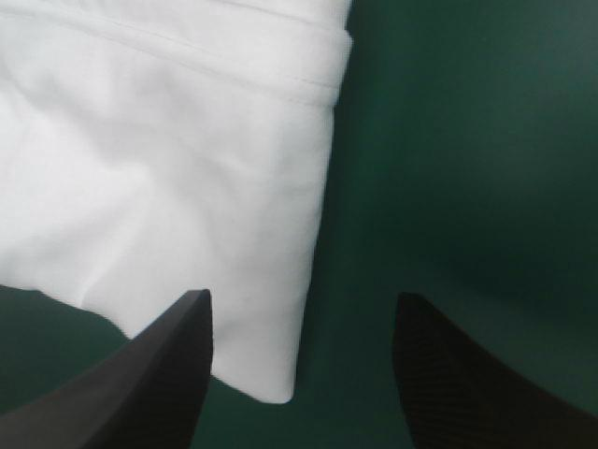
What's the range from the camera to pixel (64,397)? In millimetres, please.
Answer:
72 mm
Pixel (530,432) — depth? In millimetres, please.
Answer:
63 mm
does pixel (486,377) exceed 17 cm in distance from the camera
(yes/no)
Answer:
No
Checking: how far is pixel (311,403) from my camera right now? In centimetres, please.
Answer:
19.0 cm
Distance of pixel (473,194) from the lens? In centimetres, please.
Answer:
14.5 cm
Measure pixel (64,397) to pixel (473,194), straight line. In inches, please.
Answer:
4.8 in
